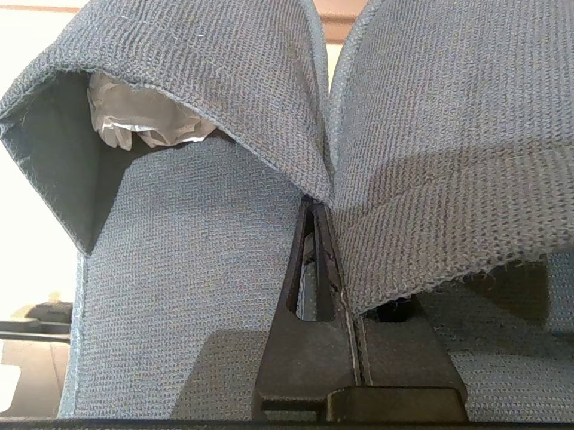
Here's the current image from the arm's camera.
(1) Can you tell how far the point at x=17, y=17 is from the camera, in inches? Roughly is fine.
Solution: 24 in.
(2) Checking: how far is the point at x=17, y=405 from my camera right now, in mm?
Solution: 364 mm.
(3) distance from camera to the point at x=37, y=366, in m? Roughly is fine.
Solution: 0.36 m.
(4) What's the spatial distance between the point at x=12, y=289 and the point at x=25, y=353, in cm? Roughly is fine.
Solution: 32 cm.
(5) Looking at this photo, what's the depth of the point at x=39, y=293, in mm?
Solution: 624 mm.
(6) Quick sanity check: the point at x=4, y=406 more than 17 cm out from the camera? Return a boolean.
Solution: True
